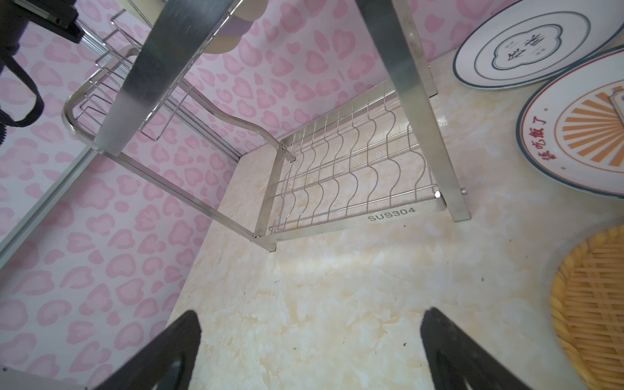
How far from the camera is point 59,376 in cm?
55.4

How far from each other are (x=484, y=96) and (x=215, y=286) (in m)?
0.708

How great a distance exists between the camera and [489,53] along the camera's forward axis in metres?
0.408

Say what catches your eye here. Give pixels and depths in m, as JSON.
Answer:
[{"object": "dish rack", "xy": [425, 114], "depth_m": 0.195}]

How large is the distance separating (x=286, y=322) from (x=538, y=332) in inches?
13.19

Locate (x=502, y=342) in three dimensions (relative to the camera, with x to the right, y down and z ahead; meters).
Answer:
(0.193, 0.140, 0.231)

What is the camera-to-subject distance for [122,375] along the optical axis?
0.063 m

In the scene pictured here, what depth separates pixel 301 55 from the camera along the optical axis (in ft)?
1.961

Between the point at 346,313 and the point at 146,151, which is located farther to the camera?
the point at 146,151

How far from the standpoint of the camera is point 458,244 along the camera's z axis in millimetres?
297

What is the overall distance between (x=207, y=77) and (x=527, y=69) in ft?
2.594

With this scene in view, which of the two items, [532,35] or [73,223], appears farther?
[73,223]

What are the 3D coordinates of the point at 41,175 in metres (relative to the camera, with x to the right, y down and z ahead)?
(-0.713, -0.049, 0.578)

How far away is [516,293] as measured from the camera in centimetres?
24.2

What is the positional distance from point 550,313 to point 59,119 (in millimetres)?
1057

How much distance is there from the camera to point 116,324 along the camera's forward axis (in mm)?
646

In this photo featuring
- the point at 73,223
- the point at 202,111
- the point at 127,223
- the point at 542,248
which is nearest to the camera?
the point at 542,248

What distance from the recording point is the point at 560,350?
0.207 meters
